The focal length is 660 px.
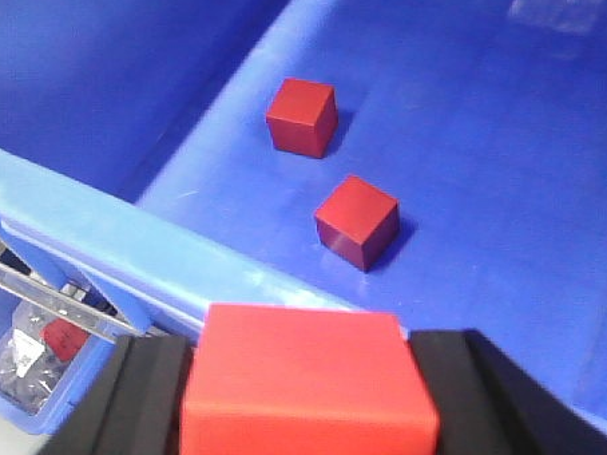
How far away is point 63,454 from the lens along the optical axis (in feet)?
0.27

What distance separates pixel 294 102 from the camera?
1.405 ft

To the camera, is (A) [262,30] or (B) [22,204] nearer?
(B) [22,204]

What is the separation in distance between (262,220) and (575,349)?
0.641 feet

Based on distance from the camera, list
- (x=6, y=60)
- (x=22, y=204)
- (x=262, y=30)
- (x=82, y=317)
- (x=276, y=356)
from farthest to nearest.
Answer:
(x=262, y=30) → (x=82, y=317) → (x=6, y=60) → (x=22, y=204) → (x=276, y=356)

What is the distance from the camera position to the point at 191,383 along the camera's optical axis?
0.294 feet

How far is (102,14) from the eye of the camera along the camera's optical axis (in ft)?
1.28

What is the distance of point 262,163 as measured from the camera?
0.45 meters

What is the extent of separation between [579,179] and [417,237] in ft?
0.34

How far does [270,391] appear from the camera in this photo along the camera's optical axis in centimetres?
8.9

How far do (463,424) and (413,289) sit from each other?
0.977 ft

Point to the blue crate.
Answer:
[70,213]

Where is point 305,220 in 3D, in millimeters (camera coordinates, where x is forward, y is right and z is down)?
(420, 1, -5)

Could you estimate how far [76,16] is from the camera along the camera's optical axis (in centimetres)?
37.4

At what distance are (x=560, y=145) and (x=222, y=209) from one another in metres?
0.22

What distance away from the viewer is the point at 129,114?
0.44 meters

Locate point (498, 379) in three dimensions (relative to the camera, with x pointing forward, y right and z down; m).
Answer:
(0.094, 0.027, 0.021)

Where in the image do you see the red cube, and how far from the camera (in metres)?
(309, 412), 0.085 metres

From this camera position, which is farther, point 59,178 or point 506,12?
point 506,12
